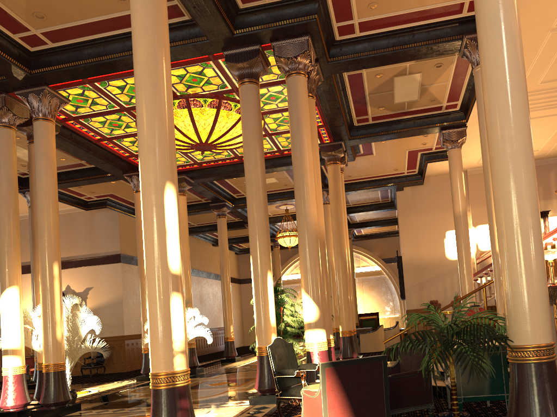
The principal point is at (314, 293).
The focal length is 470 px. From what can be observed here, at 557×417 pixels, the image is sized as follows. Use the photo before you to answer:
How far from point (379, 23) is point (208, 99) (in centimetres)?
384

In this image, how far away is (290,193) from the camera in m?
17.8

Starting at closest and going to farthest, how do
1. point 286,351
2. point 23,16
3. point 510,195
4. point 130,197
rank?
point 510,195
point 286,351
point 23,16
point 130,197

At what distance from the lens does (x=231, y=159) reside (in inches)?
540

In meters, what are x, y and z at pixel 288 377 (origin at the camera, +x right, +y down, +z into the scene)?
(-0.34, 1.11, 6.14)

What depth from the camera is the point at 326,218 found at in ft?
55.1

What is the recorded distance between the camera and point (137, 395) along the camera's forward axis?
1010 cm

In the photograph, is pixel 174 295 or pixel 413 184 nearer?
pixel 174 295

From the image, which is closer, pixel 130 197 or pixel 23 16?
pixel 23 16

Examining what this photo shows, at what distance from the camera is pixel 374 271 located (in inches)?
1146

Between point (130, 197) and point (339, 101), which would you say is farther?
point (130, 197)

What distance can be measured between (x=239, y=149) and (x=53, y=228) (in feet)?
19.7

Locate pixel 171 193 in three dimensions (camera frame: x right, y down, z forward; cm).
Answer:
(-138, -94, 448)

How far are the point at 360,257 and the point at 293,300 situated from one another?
16.5ft

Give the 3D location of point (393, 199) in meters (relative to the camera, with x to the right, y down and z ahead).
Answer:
(3.27, -4.01, 20.35)

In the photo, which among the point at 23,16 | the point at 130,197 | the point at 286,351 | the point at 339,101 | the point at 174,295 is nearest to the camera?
the point at 174,295

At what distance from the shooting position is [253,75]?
7960mm

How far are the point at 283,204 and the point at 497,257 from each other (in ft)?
42.5

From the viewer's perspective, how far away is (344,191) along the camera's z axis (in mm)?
13373

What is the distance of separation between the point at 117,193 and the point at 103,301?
4028mm

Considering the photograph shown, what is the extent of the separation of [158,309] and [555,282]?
254 inches

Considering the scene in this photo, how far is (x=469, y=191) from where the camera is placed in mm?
17465

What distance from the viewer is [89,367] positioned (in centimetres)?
1606
